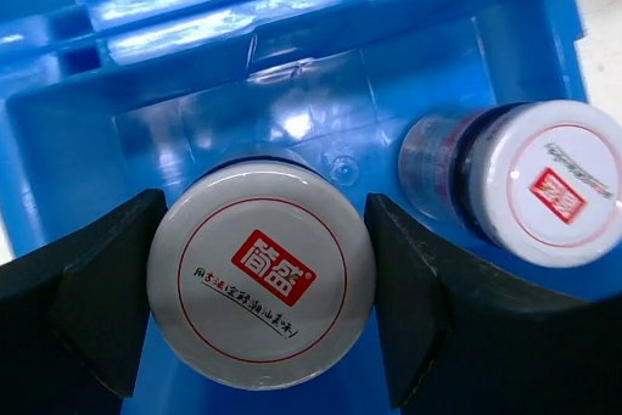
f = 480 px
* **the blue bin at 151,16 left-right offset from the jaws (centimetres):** left 3.4
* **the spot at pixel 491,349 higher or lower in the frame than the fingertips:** lower
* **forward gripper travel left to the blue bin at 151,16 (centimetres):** 4.0
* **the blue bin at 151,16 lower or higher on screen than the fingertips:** higher
